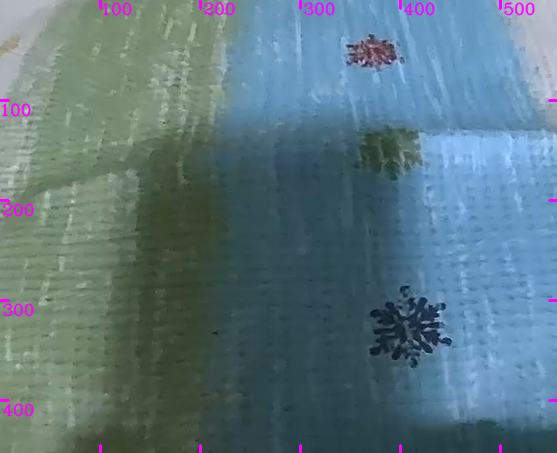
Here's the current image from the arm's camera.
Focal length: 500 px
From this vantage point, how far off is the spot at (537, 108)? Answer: Depth: 6.5in.
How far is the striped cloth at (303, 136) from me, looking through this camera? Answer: Approximately 6.6in.
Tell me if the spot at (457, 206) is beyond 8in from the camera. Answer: No.
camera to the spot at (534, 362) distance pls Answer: Approximately 4.8in.
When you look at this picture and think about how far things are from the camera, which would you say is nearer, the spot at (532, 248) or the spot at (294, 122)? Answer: Should be the spot at (532, 248).
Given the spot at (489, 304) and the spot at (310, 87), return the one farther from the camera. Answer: The spot at (310, 87) is the farther one.
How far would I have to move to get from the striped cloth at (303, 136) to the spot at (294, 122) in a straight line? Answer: Roughly 0.3in.
